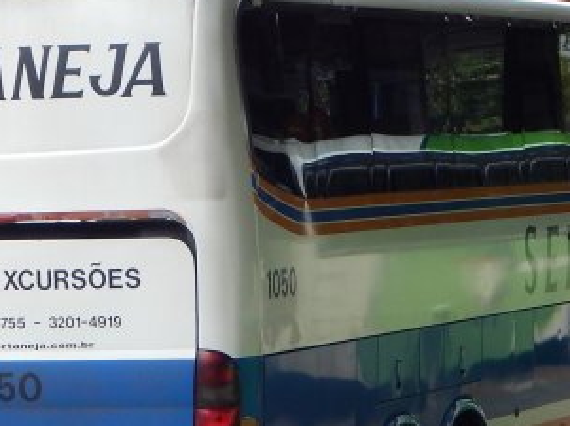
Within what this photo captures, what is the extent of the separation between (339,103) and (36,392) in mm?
1921

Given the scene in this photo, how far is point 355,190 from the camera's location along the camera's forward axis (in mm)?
11261

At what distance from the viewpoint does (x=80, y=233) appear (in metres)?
10.3

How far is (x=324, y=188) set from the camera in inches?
432

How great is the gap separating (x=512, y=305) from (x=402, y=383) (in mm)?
1590

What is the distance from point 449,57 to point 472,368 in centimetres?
153

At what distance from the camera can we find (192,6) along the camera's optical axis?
33.6ft

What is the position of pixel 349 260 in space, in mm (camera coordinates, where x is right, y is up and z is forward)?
(281, -206, 11157)

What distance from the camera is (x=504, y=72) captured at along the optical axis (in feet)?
42.9

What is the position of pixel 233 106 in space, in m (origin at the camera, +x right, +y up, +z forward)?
(-0.20, 0.42, 10.21)

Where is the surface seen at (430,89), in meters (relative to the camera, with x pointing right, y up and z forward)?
(0.69, 0.58, 12.13)

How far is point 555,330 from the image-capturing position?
13.8 metres

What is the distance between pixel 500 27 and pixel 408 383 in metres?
2.27

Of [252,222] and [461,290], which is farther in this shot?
[461,290]

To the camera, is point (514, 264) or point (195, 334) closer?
point (195, 334)

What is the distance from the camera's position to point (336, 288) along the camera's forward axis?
11.0 metres

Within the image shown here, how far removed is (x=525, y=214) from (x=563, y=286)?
0.83m

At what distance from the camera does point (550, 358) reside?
45.0 feet

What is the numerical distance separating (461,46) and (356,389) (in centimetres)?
218

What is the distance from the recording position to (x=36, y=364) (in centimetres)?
1035

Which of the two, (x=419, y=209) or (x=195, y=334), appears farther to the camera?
(x=419, y=209)
